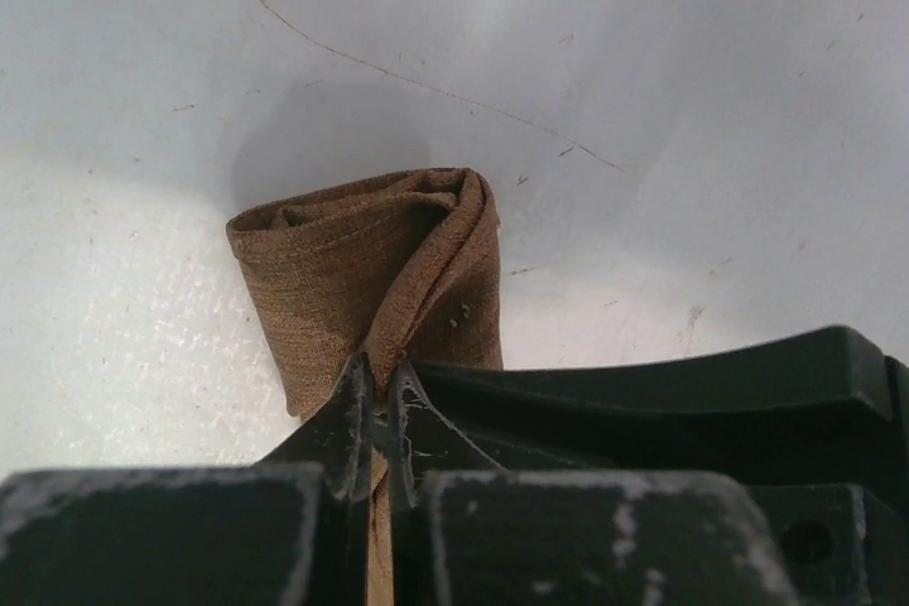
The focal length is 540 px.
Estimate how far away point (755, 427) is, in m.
0.12
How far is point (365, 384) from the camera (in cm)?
12.0
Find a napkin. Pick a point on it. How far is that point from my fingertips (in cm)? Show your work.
Where the fingertips would meet: pixel (385, 370), depth ≈ 14.9 cm
Napkin: pixel (359, 272), depth ≈ 14.8 cm
Ahead = object depth − fingertip depth = 14.8 − 14.9 = -0.1 cm
Right of the fingertips ≈ -0.7 cm
Down from the fingertips ≈ -2.7 cm
Distance = √(ahead² + right² + down²) = √((-0.1)² + (-0.7)² + (-2.7)²) = 2.8 cm
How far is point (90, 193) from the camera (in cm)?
14.0
